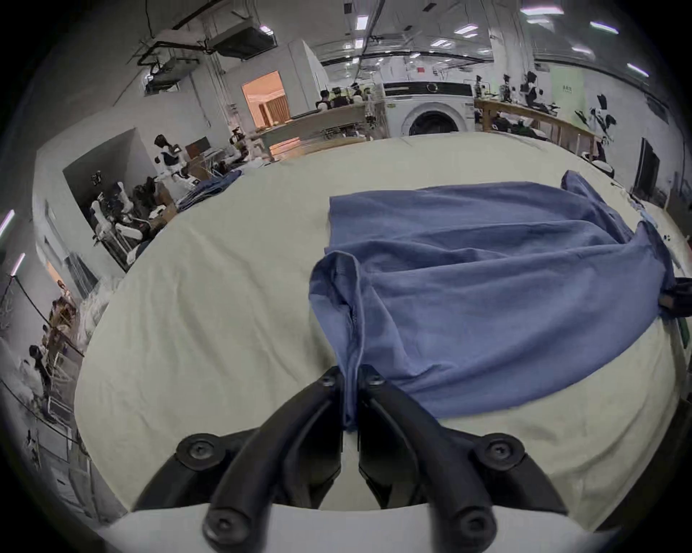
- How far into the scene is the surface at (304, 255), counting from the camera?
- 23.9 centimeters
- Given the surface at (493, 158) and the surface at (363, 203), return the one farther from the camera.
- the surface at (493, 158)
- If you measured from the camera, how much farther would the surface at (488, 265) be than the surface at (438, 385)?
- 4.7 centimeters
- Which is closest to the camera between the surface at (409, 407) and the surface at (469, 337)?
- the surface at (409, 407)
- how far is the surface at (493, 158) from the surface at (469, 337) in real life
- 53.8 centimeters
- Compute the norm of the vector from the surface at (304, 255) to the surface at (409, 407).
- 20.1 centimeters
